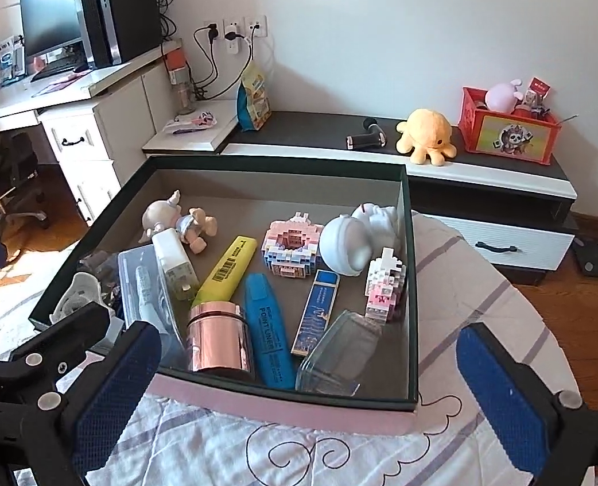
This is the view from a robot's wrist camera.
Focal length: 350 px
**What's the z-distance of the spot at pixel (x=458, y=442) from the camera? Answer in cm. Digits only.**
18.9

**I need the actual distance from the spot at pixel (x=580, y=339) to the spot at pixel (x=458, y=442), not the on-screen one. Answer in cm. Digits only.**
116.8

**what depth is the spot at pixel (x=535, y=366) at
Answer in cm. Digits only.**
21.7

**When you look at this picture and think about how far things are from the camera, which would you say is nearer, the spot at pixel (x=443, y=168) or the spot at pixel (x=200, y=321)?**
spot at pixel (x=200, y=321)

